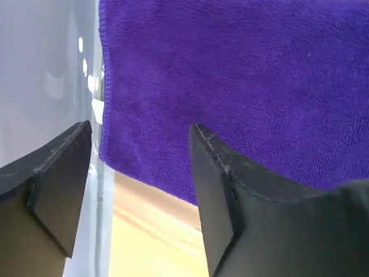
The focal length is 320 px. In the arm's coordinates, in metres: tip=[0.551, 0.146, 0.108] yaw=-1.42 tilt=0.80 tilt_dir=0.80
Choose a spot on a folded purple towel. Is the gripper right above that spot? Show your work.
Folded purple towel: at (254, 80)
Spot straight below the gripper: (194, 95)
Gap right in the picture ≈ 0.037 m
Gap up in the picture ≈ 0.015 m
Picture right, in the arm's axes = (cos(yaw), sin(yaw)) = (cos(-1.42), sin(-1.42)) = (0.150, -0.989)
Picture up, in the arm's axes = (-sin(yaw), cos(yaw)) = (0.989, 0.150)
Move = gap right × picture right + gap up × picture up = 0.037 × (0.150, -0.989) + 0.015 × (0.989, 0.150) = (0.020, -0.034) m
Goal = tip + move = (0.551, 0.146) + (0.020, -0.034) = (0.571, 0.112) m
Distance to move = √(0.020² + (-0.034)²) = 0.039 m
Lined up (within 0.02 m)? 0.039 ≥ 0.02, so no
